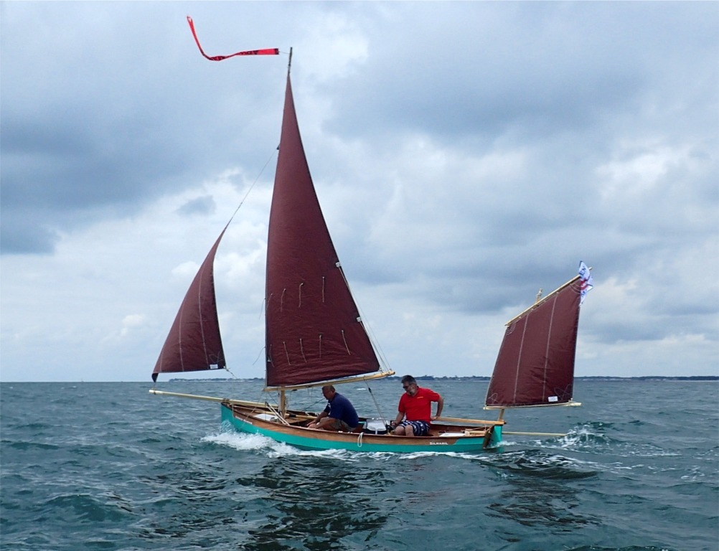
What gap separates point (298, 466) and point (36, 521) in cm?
674

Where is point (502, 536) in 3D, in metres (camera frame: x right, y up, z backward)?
(2.53, -4.61, -10.40)

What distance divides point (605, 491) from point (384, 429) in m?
7.11

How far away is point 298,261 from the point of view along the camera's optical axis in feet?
66.7

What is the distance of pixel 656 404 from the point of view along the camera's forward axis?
1879 inches

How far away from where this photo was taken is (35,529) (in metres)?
11.3

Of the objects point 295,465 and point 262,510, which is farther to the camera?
point 295,465

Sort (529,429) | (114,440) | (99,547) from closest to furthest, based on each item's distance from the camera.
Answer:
(99,547), (114,440), (529,429)

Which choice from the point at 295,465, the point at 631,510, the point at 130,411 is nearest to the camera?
the point at 631,510

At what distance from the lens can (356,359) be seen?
2036 centimetres

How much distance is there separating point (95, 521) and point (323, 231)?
11.8m

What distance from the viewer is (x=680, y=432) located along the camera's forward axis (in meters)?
25.8

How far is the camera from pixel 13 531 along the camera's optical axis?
36.5 feet

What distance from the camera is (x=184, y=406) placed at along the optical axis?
45.9 meters

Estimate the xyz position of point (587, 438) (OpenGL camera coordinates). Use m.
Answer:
(9.08, -6.48, -23.47)

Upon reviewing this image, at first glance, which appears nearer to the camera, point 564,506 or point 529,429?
point 564,506

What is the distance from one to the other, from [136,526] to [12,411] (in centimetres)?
3466

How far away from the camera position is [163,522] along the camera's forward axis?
11391 millimetres

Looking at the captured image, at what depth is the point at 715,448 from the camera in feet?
67.8

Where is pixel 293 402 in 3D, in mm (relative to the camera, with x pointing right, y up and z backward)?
(-5027, -9696, -45062)

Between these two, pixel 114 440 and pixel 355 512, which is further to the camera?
pixel 114 440

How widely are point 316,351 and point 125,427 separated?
41.9 feet

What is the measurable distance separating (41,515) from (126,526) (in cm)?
220
